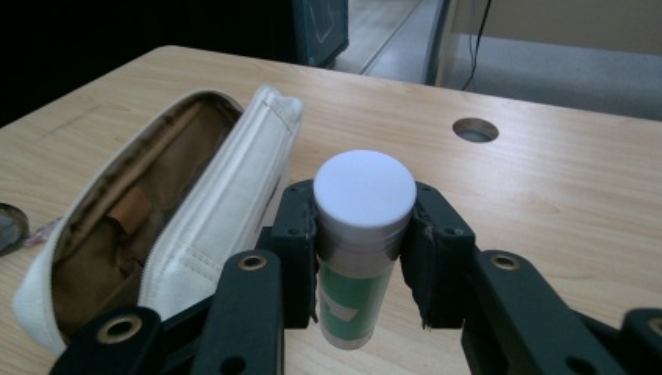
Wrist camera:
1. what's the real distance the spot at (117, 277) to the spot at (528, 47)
~2441 millimetres.
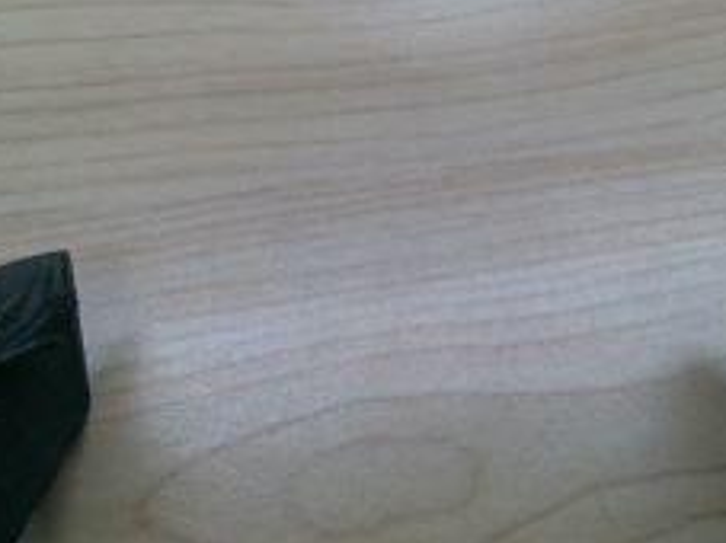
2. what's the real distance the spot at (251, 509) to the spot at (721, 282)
~75 millimetres.
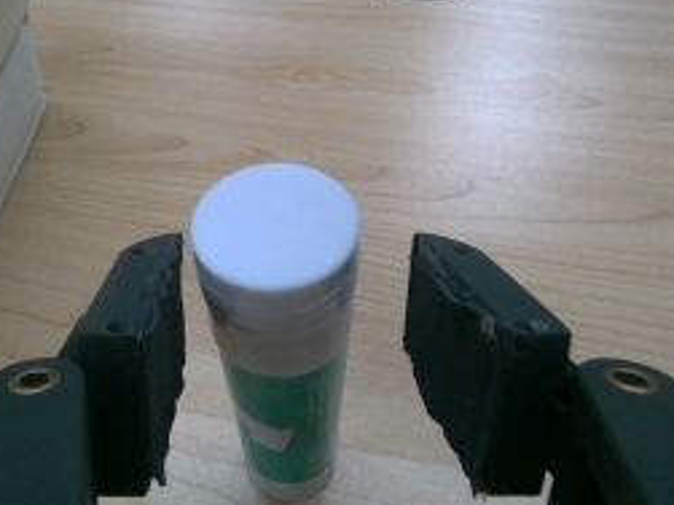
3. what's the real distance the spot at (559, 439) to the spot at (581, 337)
~121 millimetres.
